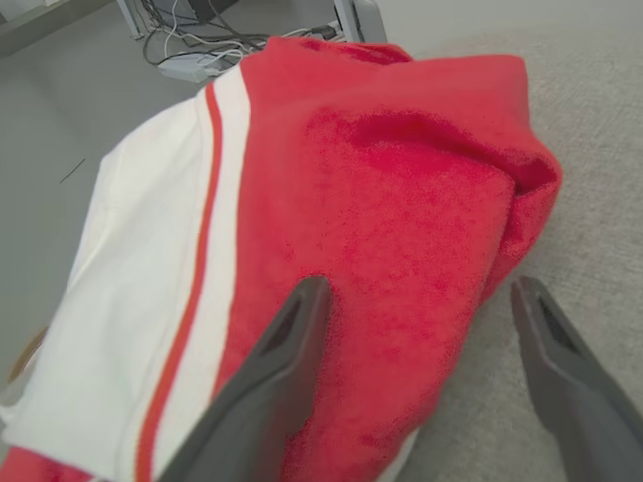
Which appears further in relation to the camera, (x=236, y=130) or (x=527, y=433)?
(x=236, y=130)

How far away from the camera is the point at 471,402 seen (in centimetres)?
11.0

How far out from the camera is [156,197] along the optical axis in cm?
16.6

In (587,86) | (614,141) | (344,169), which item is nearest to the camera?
(344,169)

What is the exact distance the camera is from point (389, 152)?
130 mm

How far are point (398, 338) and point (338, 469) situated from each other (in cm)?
2.9

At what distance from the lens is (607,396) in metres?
0.06

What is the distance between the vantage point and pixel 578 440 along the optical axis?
62mm

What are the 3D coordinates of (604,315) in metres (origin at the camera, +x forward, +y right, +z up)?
(0.110, 0.074, -0.020)

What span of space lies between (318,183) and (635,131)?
12.4 centimetres

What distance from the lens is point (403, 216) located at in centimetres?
11.8

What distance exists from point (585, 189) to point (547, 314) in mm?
83

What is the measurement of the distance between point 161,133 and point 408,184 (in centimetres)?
10.3

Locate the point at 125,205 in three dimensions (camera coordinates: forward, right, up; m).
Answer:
(0.175, -0.064, 0.012)

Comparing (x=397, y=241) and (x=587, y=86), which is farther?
(x=587, y=86)

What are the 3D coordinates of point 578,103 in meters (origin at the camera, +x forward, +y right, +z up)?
(0.183, 0.109, 0.060)

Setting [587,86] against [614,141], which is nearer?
[614,141]

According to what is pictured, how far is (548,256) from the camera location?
0.430ft

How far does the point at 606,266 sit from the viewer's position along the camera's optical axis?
0.393 feet

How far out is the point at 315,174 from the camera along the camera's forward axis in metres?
0.13

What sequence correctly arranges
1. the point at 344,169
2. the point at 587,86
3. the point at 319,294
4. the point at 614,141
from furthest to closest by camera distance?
the point at 587,86 > the point at 614,141 > the point at 344,169 > the point at 319,294

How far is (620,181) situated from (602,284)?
0.05m

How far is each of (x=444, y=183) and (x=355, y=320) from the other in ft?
0.14
